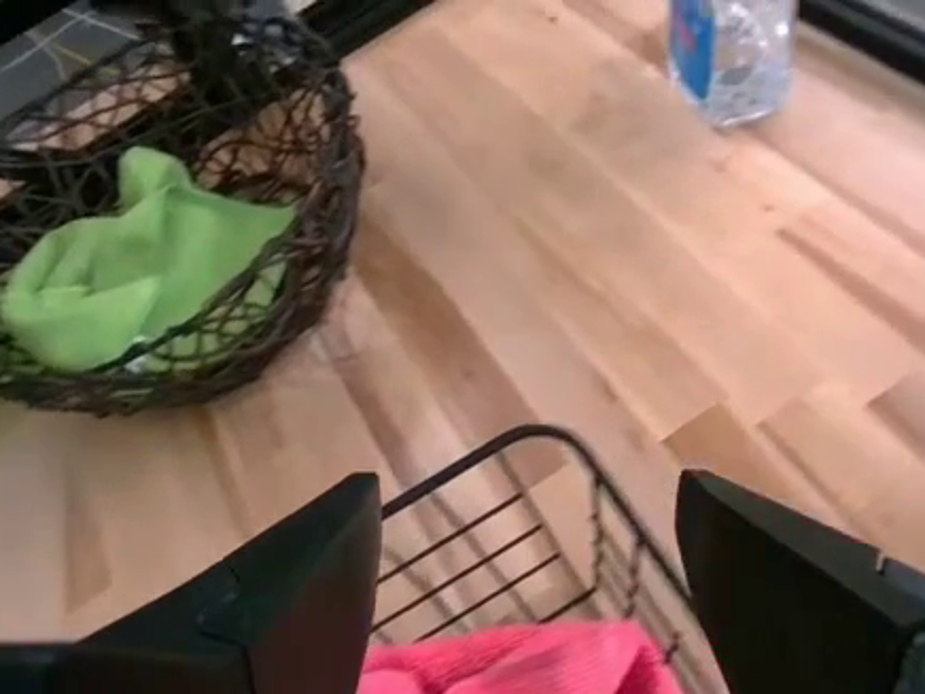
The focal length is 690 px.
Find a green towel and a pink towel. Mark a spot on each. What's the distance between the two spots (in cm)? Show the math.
Green towel: at (124, 272), depth ≈ 43.1 cm
Pink towel: at (514, 692), depth ≈ 25.2 cm
Gap across the image ≈ 29.8 cm
Depth gap = 43.1 − 25.2 = 17.9 cm
Straight-line distance = √(gap across the image² + depth gap²) = √(29.8² + 17.9²) = 34.8 cm
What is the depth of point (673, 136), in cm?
46.8
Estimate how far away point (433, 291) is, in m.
0.460
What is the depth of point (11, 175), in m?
0.560
